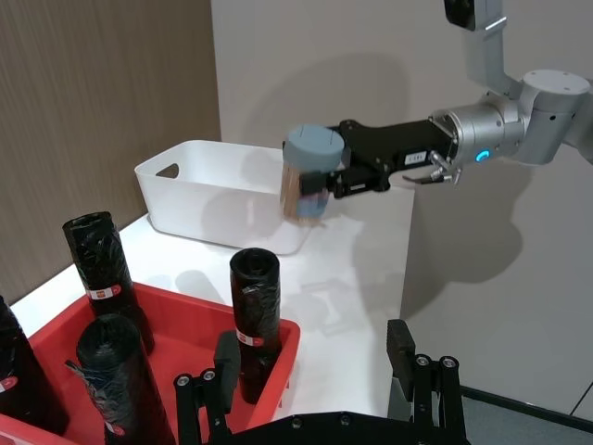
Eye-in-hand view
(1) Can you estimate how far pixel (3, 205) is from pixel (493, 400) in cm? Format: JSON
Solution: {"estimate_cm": 124.6}
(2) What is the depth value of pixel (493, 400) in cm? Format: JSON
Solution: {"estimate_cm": 105.6}
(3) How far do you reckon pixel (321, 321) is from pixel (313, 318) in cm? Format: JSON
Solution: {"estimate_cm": 1.2}
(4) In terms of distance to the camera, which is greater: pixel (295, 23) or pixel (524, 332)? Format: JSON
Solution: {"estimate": "pixel (524, 332)"}
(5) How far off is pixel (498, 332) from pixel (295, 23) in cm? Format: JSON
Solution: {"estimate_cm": 89.5}
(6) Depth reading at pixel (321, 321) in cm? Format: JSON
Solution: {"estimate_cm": 46.7}
